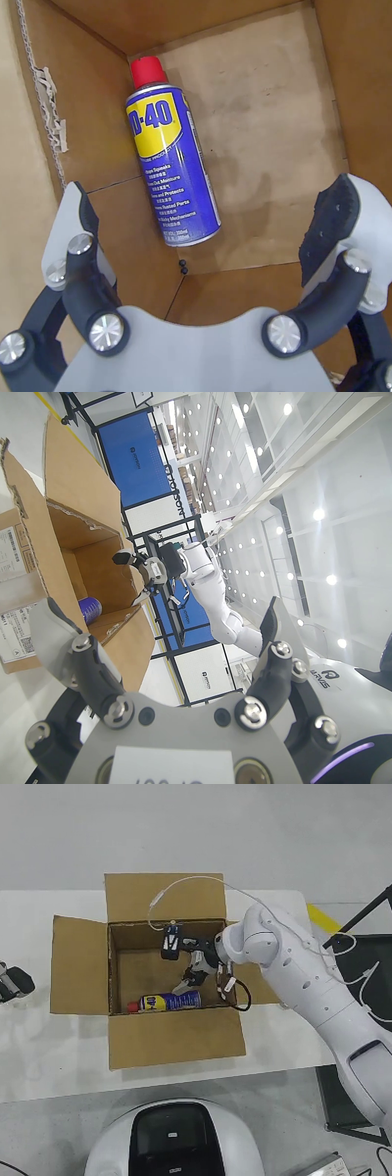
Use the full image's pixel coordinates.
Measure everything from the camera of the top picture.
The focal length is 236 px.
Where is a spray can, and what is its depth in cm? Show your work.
Position in the image: (170, 157)
Endpoints: (143, 57), (195, 244)
Span in the image = √((195 − 143)² + (244 − 57)²) = 194 px
Physical span ≈ 19.4 cm
Distance = focal length × physical span ÷ span in the image = 236 × 19.4 ÷ 194 = 23.6 cm
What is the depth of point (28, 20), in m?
0.144
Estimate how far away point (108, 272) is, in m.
0.084
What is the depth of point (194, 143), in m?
0.237
